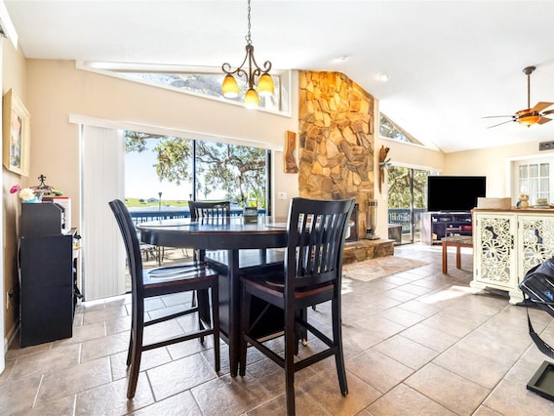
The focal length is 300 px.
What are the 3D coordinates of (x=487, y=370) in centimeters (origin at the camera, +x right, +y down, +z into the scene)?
(127, 98, 177)

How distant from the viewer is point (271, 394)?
1.61 m

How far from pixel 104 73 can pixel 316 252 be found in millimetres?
3220

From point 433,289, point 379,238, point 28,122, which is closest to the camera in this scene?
point 28,122

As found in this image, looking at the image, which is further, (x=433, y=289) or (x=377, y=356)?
(x=433, y=289)

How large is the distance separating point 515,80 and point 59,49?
591cm

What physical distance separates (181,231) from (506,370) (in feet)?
6.80

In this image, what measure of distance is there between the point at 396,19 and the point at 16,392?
4.49 meters

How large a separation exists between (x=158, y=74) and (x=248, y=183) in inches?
73.5

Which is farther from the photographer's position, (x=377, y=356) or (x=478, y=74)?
(x=478, y=74)

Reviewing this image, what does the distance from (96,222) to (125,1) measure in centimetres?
210

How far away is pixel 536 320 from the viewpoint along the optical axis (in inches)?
98.9

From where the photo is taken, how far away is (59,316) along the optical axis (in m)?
2.28

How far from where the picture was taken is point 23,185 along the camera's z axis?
9.28 ft

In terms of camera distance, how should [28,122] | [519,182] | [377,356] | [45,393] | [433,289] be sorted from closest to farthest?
[45,393], [377,356], [28,122], [433,289], [519,182]

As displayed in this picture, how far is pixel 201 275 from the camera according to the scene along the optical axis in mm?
1803

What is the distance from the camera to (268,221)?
2314mm

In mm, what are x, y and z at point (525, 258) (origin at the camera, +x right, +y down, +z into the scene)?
(2475, 501, 2910)

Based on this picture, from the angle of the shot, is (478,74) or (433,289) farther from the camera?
(478,74)

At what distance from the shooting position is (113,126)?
334 cm

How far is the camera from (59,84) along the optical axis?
3.10 metres

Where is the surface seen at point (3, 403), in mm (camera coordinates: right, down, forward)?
(-1387, 994, 1573)

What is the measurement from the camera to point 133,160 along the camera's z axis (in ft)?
13.6
